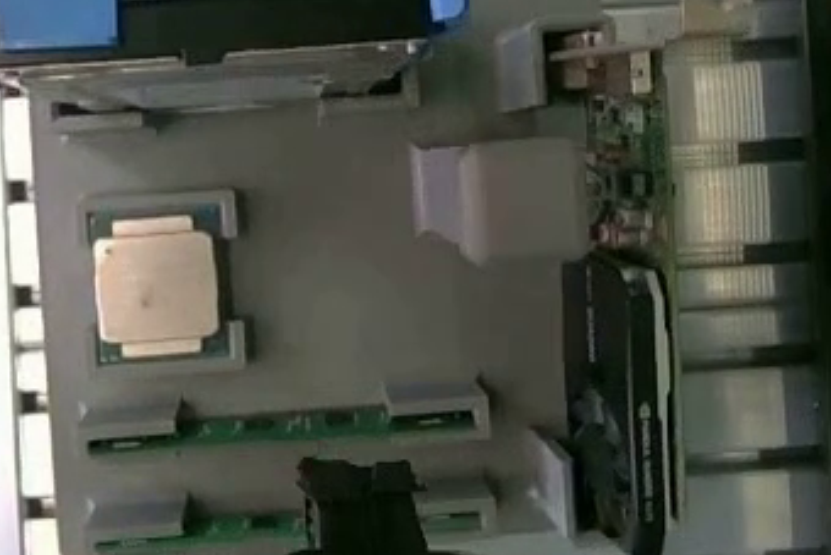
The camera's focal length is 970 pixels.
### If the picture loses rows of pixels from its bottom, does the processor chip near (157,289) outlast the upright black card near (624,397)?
yes

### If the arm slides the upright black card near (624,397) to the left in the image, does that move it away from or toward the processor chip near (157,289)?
toward

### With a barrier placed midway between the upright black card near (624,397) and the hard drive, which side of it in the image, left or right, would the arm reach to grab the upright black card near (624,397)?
right

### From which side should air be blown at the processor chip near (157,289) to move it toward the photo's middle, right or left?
left

